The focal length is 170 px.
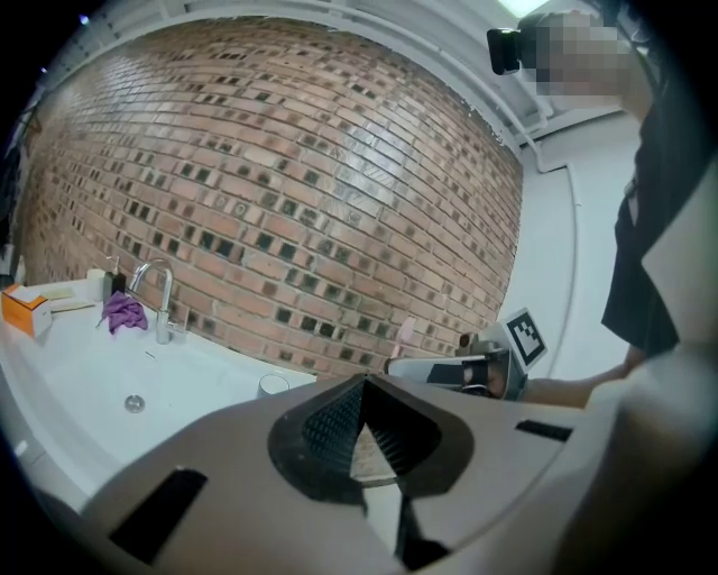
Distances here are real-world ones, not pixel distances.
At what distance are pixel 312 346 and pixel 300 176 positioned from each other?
21.15 inches

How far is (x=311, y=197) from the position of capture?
0.468 meters

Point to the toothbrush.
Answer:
(404, 335)

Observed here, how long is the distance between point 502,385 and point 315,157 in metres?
0.673

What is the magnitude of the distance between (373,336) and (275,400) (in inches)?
20.96

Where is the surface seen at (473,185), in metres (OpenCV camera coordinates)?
(0.542, -0.493, 0.652)

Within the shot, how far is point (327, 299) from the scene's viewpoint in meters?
0.521

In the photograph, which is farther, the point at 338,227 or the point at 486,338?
the point at 338,227

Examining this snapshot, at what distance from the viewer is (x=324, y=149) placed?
1.498ft

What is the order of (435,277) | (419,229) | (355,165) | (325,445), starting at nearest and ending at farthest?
(325,445), (355,165), (419,229), (435,277)

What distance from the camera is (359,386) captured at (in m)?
0.098

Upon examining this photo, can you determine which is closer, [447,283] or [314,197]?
[314,197]

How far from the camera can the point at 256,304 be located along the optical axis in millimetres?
460

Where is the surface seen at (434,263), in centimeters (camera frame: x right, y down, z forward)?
(28.6, -9.8, 62.3)

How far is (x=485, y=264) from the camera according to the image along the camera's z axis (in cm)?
71.7

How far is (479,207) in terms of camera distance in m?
0.673

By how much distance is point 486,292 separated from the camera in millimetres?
742

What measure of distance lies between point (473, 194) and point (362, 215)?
582mm
